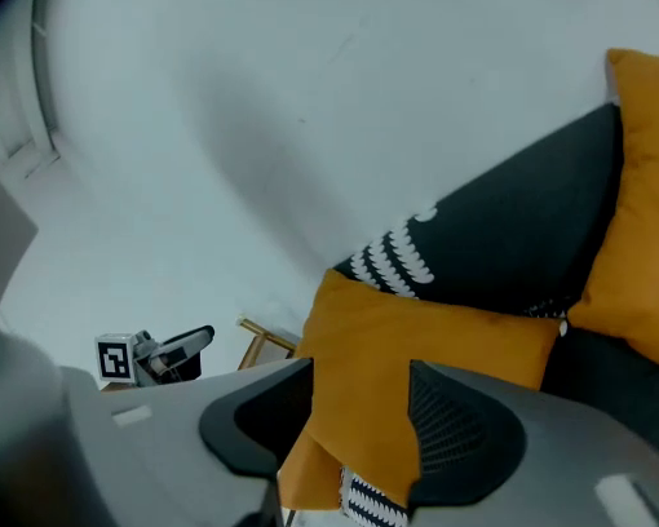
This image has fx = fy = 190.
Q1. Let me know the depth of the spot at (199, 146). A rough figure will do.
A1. 43 cm

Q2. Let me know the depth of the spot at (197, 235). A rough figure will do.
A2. 77 cm

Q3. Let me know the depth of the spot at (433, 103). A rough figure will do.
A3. 22 cm

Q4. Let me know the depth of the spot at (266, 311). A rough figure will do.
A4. 108 cm

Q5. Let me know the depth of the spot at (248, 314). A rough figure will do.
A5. 109 cm

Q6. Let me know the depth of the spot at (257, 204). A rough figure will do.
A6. 51 cm

